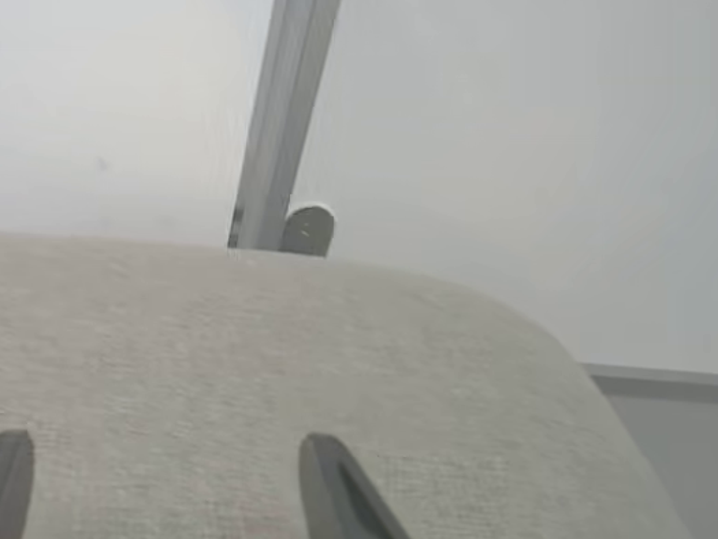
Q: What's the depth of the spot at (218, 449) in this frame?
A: around 239mm
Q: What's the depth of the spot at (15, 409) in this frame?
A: around 220mm
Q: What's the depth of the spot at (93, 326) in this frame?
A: around 270mm
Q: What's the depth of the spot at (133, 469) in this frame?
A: around 218mm
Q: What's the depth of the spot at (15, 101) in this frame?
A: around 423mm
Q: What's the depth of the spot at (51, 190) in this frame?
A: around 471mm
